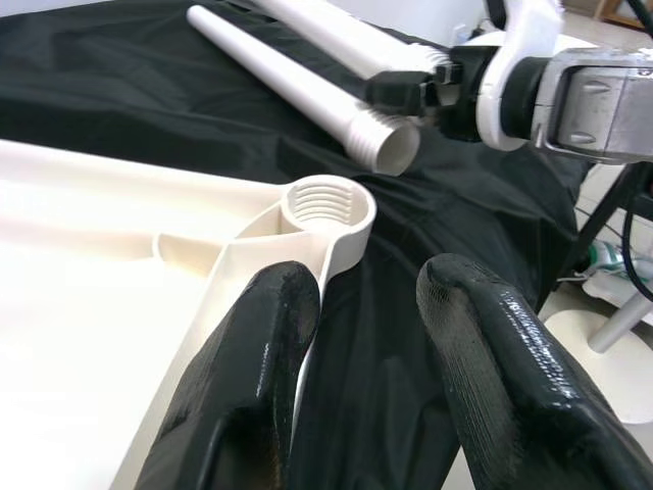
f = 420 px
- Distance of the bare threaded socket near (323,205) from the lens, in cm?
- 23.9 centimeters
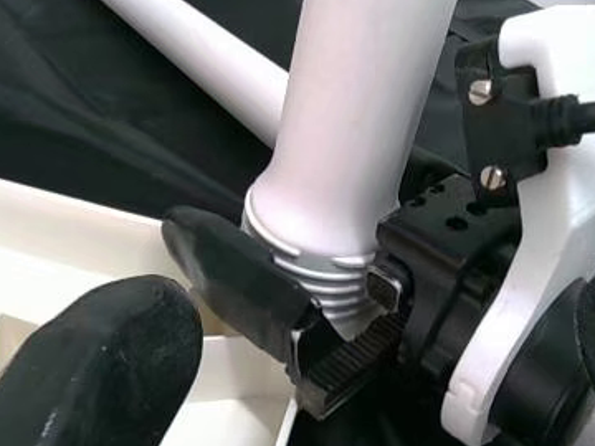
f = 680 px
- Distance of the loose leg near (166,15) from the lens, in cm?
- 30.3 centimeters
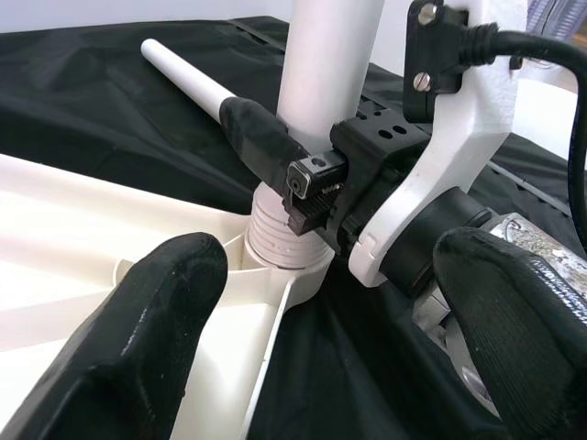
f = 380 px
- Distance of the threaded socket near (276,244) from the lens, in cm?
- 19.3 centimeters
